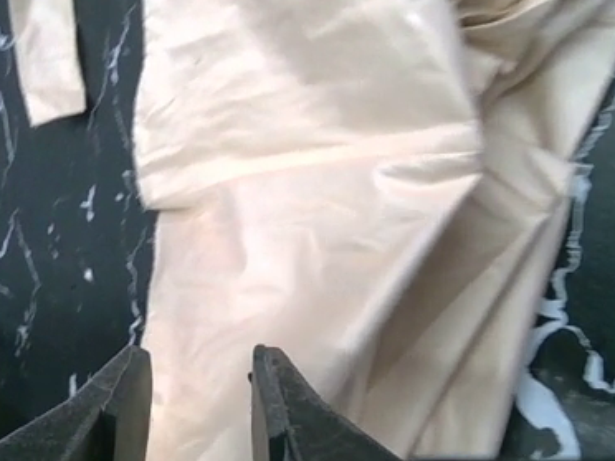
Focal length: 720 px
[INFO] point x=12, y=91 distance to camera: 0.362 m
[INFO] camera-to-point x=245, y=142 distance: 0.218 m
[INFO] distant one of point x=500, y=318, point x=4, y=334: point x=4, y=334
